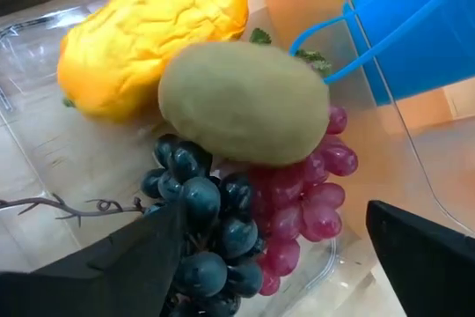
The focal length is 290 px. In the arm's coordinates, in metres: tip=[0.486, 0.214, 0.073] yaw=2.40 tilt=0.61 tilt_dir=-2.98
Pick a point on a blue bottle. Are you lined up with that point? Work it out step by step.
Blue bottle: pixel (444, 44)
Where the gripper would land, going straight down: (257, 208)
Error right in the picture ≈ 0.072 m
Error up in the picture ≈ 0.071 m
Picture right, in the arm's axes = (cos(yaw), sin(yaw)) = (cos(2.40), sin(2.40)) = (-0.737, 0.675)
Picture up, in the arm's axes = (-sin(yaw), cos(yaw)) = (-0.675, -0.737)
Move = error right · picture right + error up · picture up = 0.072 · (-0.737, 0.675) + 0.071 · (-0.675, -0.737) = (-0.101, -0.004) m
New position = tip + move = (0.486, 0.214) + (-0.101, -0.004) = (0.385, 0.210) m
Distance to move = √((-0.101)² + (-0.004)²) = 0.101 m
Lined up (within 0.02 m)? 0.101 ≥ 0.02, so no
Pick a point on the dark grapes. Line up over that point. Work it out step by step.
Dark grapes: pixel (202, 230)
Where the gripper would land, going straight down: (257, 208)
Error right in the picture ≈ -0.026 m
Error up in the picture ≈ -0.007 m
Picture right, in the arm's axes = (cos(yaw), sin(yaw)) = (cos(2.40), sin(2.40)) = (-0.737, 0.675)
Picture up, in the arm's axes = (-sin(yaw), cos(yaw)) = (-0.675, -0.737)
Move = error right · picture right + error up · picture up = -0.026 · (-0.737, 0.675) + (-0.007) · (-0.675, -0.737) = (0.024, -0.012) m
New position = tip + move = (0.486, 0.214) + (0.024, -0.012) = (0.510, 0.202) m
Distance to move = √(0.024² + (-0.012)²) = 0.027 m
Lined up to begin with (within 0.02 m)? 0.027 ≥ 0.02, so no
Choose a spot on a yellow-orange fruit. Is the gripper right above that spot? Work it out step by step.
Yellow-orange fruit: pixel (144, 48)
Where the gripper would land, going straight down: (257, 208)
Error right in the picture ≈ -0.050 m
Error up in the picture ≈ 0.071 m
Picture right, in the arm's axes = (cos(yaw), sin(yaw)) = (cos(2.40), sin(2.40)) = (-0.737, 0.675)
Picture up, in the arm's axes = (-sin(yaw), cos(yaw)) = (-0.675, -0.737)
Move = error right · picture right + error up · picture up = -0.050 · (-0.737, 0.675) + 0.071 · (-0.675, -0.737) = (-0.011, -0.086) m
New position = tip + move = (0.486, 0.214) + (-0.011, -0.086) = (0.475, 0.128) m
Distance to move = √((-0.011)² + (-0.086)²) = 0.087 m
Lined up (within 0.02 m)? 0.087 ≥ 0.02, so no
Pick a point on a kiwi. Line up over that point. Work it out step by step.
Kiwi: pixel (243, 100)
Where the gripper would land, going straight down: (257, 208)
Error right in the picture ≈ -0.016 m
Error up in the picture ≈ 0.041 m
Picture right, in the arm's axes = (cos(yaw), sin(yaw)) = (cos(2.40), sin(2.40)) = (-0.737, 0.675)
Picture up, in the arm's axes = (-sin(yaw), cos(yaw)) = (-0.675, -0.737)
Move = error right · picture right + error up · picture up = -0.016 · (-0.737, 0.675) + 0.041 · (-0.675, -0.737) = (-0.016, -0.041) m
New position = tip + move = (0.486, 0.214) + (-0.016, -0.041) = (0.470, 0.173) m
Distance to move = √((-0.016)² + (-0.041)²) = 0.044 m
Lined up to begin with (within 0.02 m)? 0.044 ≥ 0.02, so no
